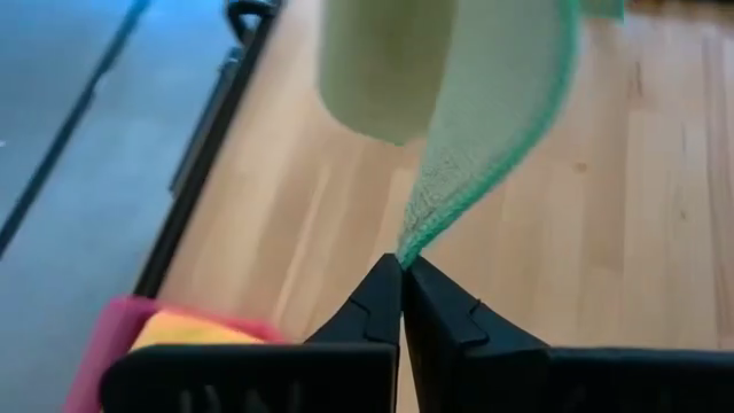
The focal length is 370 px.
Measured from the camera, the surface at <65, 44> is 70.5 in away.
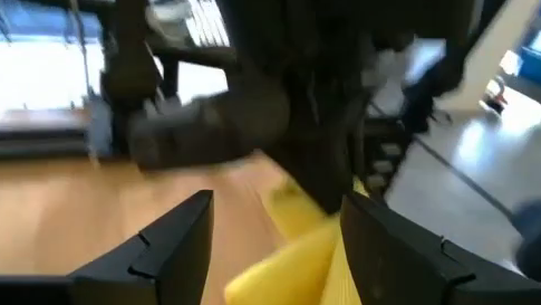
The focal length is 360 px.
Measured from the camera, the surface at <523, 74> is 129.0 in away.
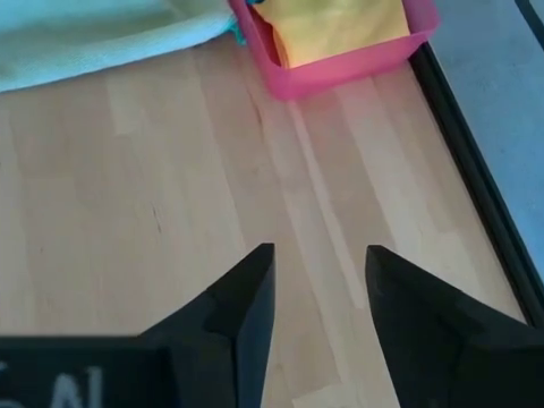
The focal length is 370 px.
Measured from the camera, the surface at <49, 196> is 13.8 in away.
